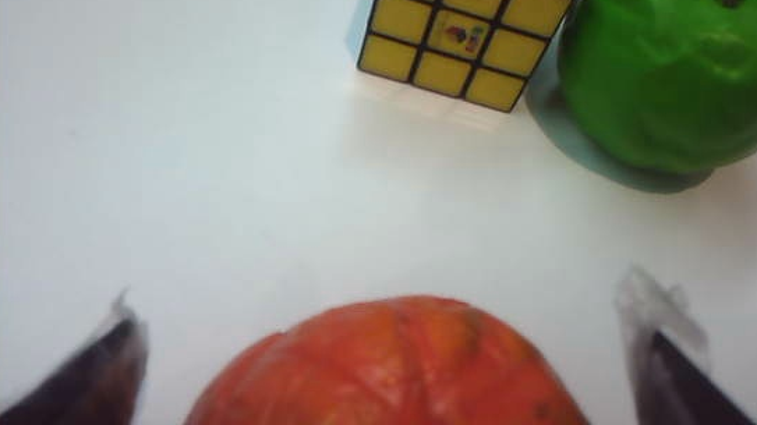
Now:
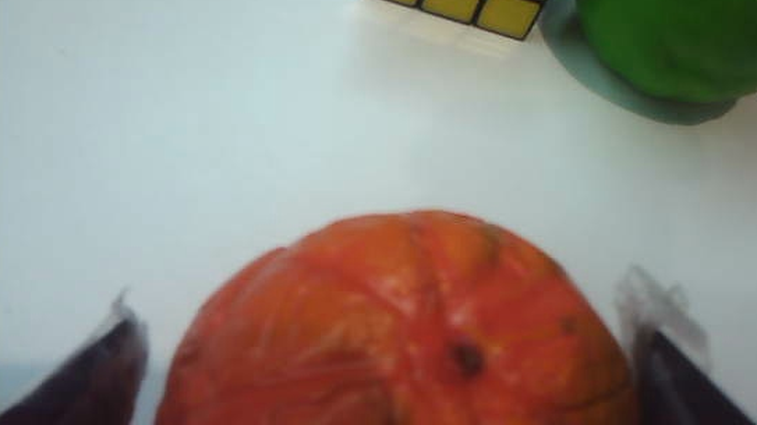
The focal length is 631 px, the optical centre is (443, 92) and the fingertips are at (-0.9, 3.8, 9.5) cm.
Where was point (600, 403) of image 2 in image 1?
out of view
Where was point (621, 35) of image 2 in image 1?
[600, 111]
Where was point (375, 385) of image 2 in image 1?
out of view
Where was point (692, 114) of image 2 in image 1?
[671, 183]
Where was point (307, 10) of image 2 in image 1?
[305, 87]
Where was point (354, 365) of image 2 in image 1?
out of view
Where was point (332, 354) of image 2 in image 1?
out of view
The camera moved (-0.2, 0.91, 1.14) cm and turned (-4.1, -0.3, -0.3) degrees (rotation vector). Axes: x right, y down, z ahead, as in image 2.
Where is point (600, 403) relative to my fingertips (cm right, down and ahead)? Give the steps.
In image 1: out of view, so can't triangulate
Depth by eye: about 8.9 cm
Right of the camera = (x - centre x) * depth / focal length = (600 - 443) * 8.9 / 631 = 2.2 cm
Down from the camera = (y - centre y) * depth / focal length = (403 - 92) * 8.9 / 631 = 4.4 cm
Offset = (right, down, depth) - fingertips = (2.2, 4.4, 8.9) - (-0.9, 3.8, 9.5) = (3.1, 0.6, -0.6) cm
Between the fingers? maybe
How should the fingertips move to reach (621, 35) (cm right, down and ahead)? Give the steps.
In image 1: (600, 111)
Lens distortion: small
Without the rotation = (600, 111) rotated by (4.1, 0.3, 0.3) degrees = (604, 67)
Shift in y = 67 - 35 = 32 px
Pixels from centre = 67 - 92 = -25 px
Depth = (focal length * move down - pixels from centre * move ahead) / shift = (631 * 0.91 - (-25) * 1.14) / 32 = (574.21 - (-28.5)) / 32 = 602.71 / 32 = 18.8 cm
Right of the camera = (x - centre x) * depth / focal length = (621 - 443) * 18.8 / 631 = 5.3 cm
Down from the camera = (y - centre y) * depth / focal length = (35 - 92) * 18.8 / 631 = -1.7 cm
Offset = (right, down, depth) - fingertips = (5.3, -1.7, 18.8) - (-0.9, 3.8, 9.5) = (6.2, -5.5, 9.3) cm
Between the fingers? no
